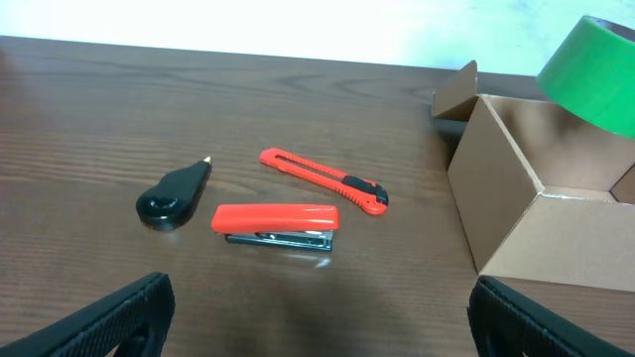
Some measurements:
Which of the green tape roll or the red stapler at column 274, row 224 does not have the other one to its right, from the camera's view? -> the green tape roll
The green tape roll lands on which side, left or right, if the image is flipped top-to-bottom? -> right
